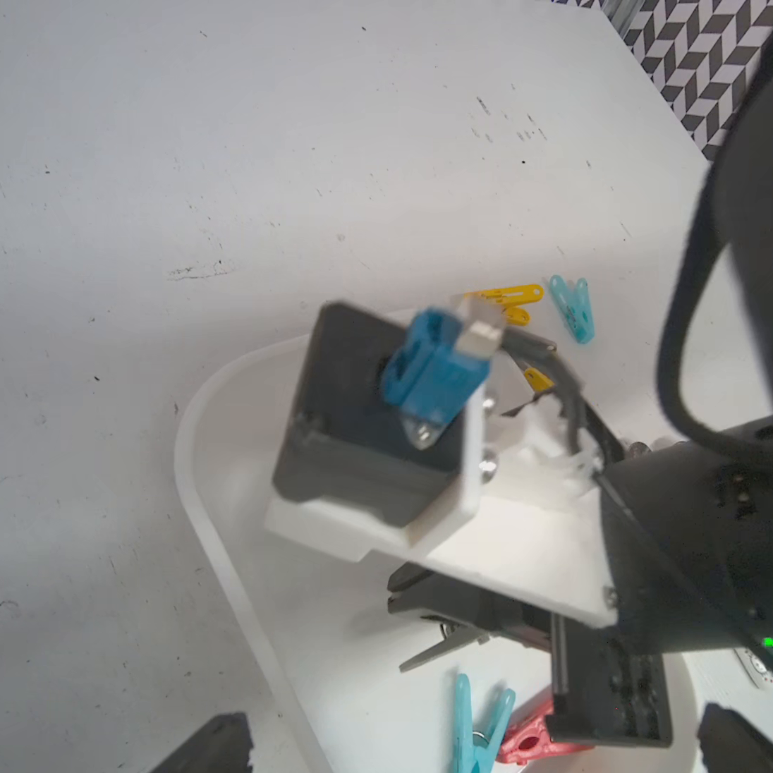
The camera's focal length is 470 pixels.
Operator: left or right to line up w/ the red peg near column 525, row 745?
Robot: right
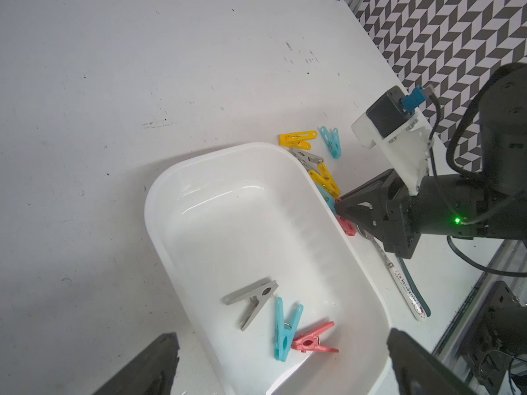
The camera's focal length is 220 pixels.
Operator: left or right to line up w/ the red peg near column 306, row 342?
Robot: right
